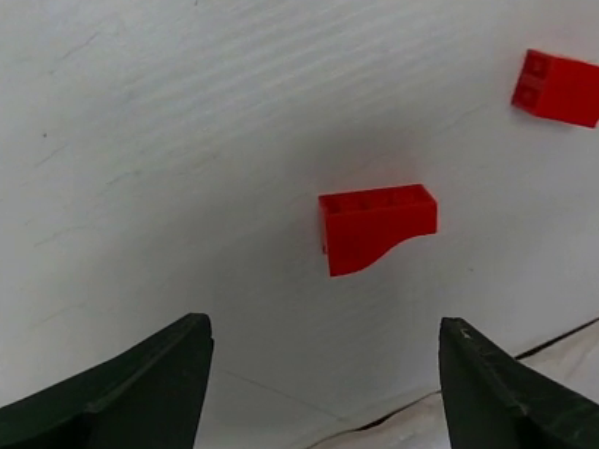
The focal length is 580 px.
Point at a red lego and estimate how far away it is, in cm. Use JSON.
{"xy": [560, 89], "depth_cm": 15.1}
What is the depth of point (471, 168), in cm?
17.3
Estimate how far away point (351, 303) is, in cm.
18.8
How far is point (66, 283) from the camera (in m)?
0.169
